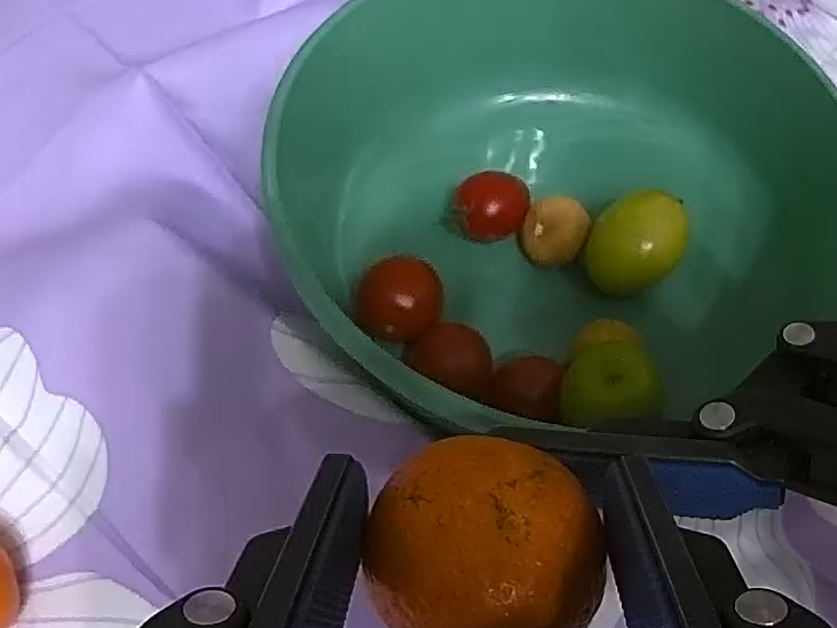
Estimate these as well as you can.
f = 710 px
**If the wrist turned the camera away from the green bowl near (594,78), would it be turning right or left?**
left

**If the robot turns its camera a little to the right, does the green bowl near (594,78) move toward the middle of the view?**
yes

